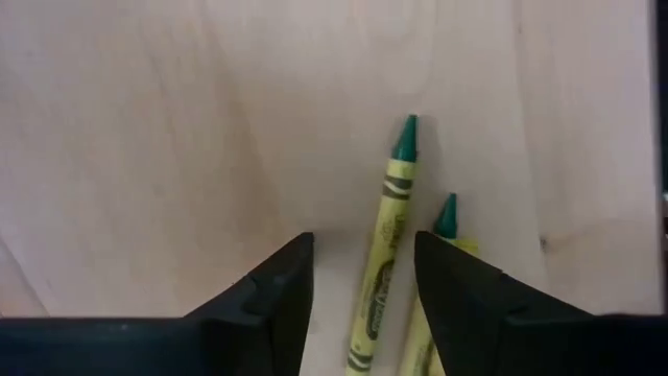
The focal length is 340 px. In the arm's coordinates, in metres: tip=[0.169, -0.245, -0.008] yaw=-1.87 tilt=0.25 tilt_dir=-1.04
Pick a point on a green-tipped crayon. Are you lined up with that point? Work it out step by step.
Green-tipped crayon: at (388, 226)
Where the gripper would land: (367, 249)
Error right in the picture: about 0.007 m
Error up in the picture: about 0.008 m
Picture right, in the arm's axes = (cos(yaw), sin(yaw)) = (cos(-1.87), sin(-1.87)) = (-0.295, -0.956)
Picture up, in the arm's axes = (-sin(yaw), cos(yaw)) = (0.956, -0.295)
Move = error right * picture right + error up * picture up = 0.007 * (-0.295, -0.956) + 0.008 * (0.956, -0.295) = (0.006, -0.009) m
Goal = tip + move = (0.169, -0.245) + (0.006, -0.009) = (0.175, -0.254) m
Distance to move = sqrt(0.006^2 + (-0.009)^2) = 0.011 m
Lined up (within 0.02 m)? 0.011 < 0.02, so yes
